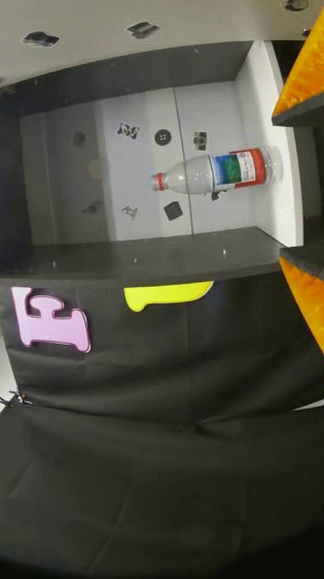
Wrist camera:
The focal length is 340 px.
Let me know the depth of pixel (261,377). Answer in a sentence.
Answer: From where the picture was taken, pixel (261,377) is about 110.1 cm away.
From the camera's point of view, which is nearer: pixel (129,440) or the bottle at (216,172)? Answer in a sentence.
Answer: When pixel (129,440) and the bottle at (216,172) are compared by distance to the camera, the closer is the bottle at (216,172).
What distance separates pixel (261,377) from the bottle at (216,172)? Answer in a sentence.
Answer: Going straight from pixel (261,377) to the bottle at (216,172) covers 82.9 cm.
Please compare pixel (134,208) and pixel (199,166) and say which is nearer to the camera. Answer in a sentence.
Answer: The nearer to the camera, of pixel (134,208) and pixel (199,166), is pixel (199,166).
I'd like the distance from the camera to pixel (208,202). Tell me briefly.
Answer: Along the camera's viewing axis, pixel (208,202) is 79.4 cm out.
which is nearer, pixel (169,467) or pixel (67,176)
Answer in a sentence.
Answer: Of pixel (169,467) and pixel (67,176), the camera is closer to pixel (67,176).
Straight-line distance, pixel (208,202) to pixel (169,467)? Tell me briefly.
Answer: As the crow flies, pixel (208,202) to pixel (169,467) is 95.2 cm.
